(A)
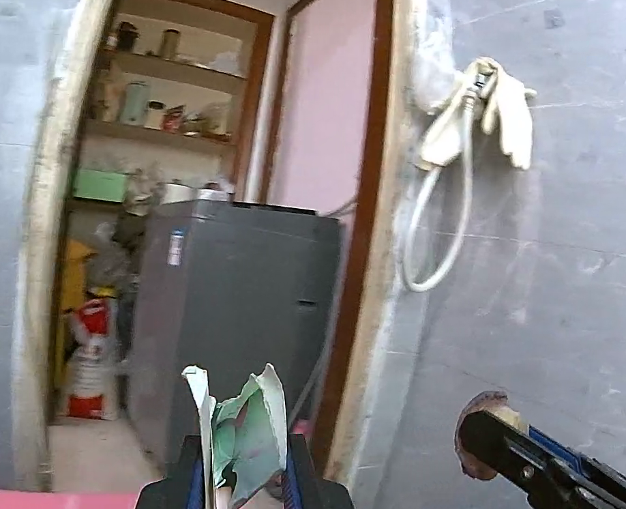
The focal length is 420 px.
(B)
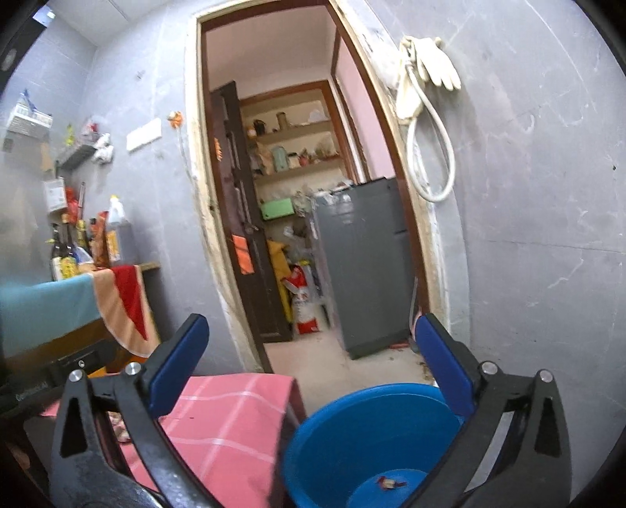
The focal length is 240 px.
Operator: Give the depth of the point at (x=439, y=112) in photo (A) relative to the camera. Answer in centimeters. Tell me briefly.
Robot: I'd estimate 85.0 cm.
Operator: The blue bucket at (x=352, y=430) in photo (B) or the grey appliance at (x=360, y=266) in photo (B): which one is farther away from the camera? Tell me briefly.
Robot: The grey appliance, by depth.
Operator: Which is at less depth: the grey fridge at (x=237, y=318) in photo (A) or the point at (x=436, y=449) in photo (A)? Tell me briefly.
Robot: That's the point at (x=436, y=449) in photo (A).
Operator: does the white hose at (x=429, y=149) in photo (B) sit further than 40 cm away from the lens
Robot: Yes.
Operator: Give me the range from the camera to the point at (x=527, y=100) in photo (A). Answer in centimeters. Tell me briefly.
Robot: 77.6 cm or so.
